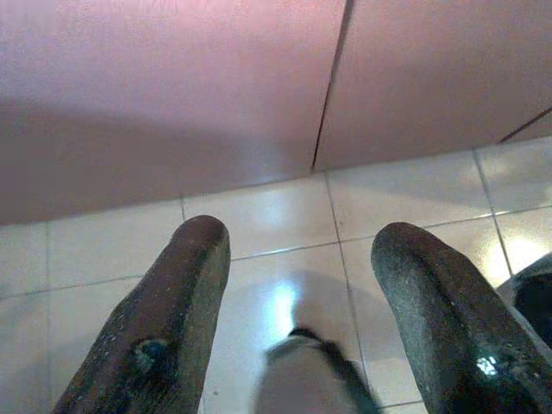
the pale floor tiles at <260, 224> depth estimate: 681 mm
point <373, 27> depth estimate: 261 mm
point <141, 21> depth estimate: 217 mm
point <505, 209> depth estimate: 627 mm
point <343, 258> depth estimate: 651 mm
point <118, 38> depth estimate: 228 mm
